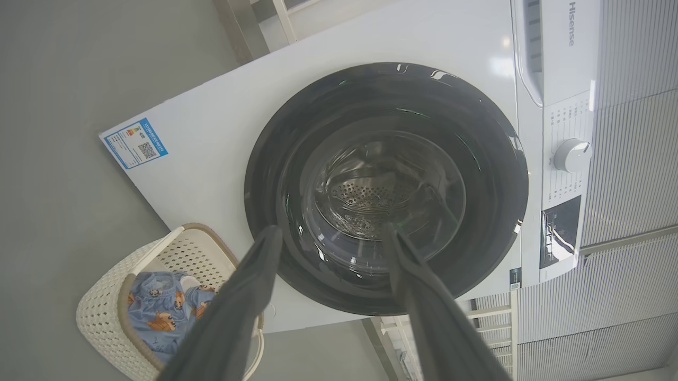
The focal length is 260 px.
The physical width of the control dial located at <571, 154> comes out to 5.6 cm.
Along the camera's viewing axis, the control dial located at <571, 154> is 41.1 cm out.
